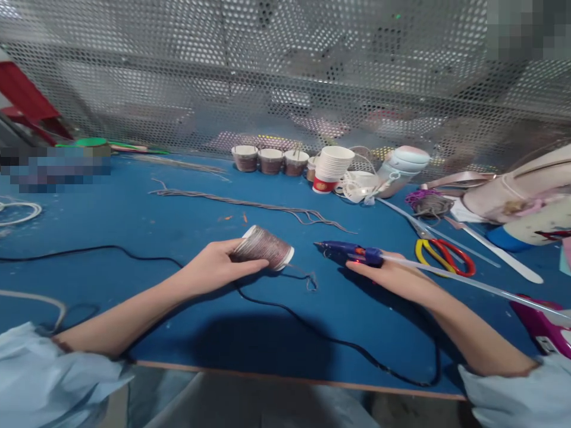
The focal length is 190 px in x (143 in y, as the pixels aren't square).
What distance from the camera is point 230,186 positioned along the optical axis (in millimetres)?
480

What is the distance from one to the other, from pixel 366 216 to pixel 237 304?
356 millimetres

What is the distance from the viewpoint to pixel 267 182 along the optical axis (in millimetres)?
513

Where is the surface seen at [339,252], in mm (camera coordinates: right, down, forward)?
(90, 85, 309)

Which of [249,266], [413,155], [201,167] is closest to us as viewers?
[249,266]

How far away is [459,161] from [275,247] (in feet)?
2.588

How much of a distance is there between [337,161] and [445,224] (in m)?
0.338

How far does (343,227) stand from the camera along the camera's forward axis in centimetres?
40.4

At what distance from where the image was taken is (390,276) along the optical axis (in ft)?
0.828

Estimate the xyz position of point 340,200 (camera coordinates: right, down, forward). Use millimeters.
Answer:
(144, -45, 484)

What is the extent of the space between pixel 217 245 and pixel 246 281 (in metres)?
0.111

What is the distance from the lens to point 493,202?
451 millimetres

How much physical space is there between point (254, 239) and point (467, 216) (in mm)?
574

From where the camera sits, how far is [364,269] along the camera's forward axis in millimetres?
272

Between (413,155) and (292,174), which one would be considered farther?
(292,174)

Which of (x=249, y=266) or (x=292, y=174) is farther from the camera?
(x=292, y=174)

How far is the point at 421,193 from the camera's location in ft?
1.660

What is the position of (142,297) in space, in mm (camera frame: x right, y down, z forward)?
(-152, 117, 195)

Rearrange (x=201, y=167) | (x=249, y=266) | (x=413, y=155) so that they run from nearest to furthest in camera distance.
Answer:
(x=249, y=266) → (x=413, y=155) → (x=201, y=167)

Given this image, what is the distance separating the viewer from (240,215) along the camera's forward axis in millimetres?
408

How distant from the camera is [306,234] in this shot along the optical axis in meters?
0.382

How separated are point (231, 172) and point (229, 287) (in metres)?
0.410
